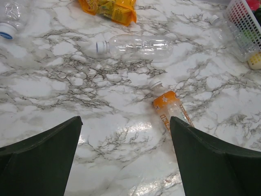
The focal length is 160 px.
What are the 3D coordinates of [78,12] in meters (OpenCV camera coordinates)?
(-0.152, -0.252, 0.456)

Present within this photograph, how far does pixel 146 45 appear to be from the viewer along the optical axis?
49.1 cm

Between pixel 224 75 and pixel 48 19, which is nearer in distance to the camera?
pixel 48 19

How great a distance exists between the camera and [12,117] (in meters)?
0.322

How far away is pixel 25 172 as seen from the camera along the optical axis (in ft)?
0.239

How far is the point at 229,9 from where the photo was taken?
0.632 m

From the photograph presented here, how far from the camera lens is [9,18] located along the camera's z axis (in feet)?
1.206

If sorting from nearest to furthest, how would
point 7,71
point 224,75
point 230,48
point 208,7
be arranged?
point 7,71
point 224,75
point 230,48
point 208,7

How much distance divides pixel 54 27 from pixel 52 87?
0.172 m

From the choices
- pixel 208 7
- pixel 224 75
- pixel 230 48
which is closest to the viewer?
pixel 224 75

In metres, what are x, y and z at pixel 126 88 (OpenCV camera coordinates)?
(-0.013, -0.029, 0.422)

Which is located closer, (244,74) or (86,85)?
(86,85)

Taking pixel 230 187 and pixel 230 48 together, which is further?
pixel 230 48

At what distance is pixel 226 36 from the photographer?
2.075 feet

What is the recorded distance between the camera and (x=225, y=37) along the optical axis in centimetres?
63.2

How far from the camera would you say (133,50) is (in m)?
0.469

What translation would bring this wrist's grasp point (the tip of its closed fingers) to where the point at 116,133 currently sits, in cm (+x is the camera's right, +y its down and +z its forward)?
(-2.8, 5.9, 22.6)

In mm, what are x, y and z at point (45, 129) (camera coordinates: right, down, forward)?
(-182, 61, 333)

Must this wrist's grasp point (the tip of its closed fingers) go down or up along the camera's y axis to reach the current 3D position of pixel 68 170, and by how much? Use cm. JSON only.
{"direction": "down", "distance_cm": 3.5}

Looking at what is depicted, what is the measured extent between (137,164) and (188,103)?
227 mm

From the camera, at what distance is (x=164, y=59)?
0.494m

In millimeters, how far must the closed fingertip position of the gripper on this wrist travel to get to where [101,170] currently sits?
239

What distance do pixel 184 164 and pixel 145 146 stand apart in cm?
28.3

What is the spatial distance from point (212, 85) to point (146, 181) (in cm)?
36.3

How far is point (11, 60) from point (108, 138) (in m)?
0.282

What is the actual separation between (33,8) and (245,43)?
2.338 feet

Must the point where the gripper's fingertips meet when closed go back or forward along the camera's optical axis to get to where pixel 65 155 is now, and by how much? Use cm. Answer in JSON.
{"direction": "back", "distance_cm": 3.3}
